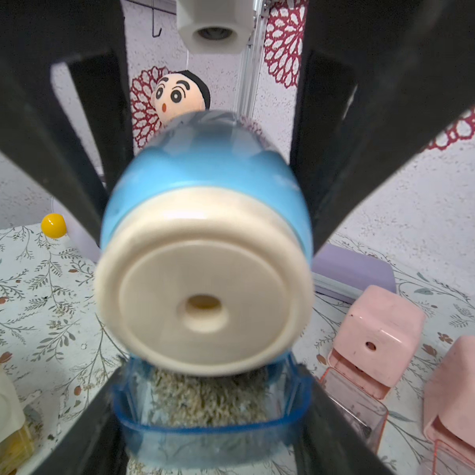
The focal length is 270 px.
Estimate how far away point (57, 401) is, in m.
0.216
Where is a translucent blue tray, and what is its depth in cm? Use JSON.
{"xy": [187, 444], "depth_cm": 6.8}
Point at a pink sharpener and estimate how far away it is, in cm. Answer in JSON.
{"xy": [377, 340], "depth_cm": 22.1}
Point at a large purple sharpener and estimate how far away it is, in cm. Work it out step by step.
Pixel: (345, 271)
Endpoints: (346, 302), (361, 254)
Span in the image = sqrt((361 - 346)^2 + (302 - 254)^2) = 50 px
Real span: about 6.9 cm
Depth = focal length * real span / span in the image = 270 * 6.9 / 50 = 37.3 cm
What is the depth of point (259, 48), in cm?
65.2
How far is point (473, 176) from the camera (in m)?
0.417
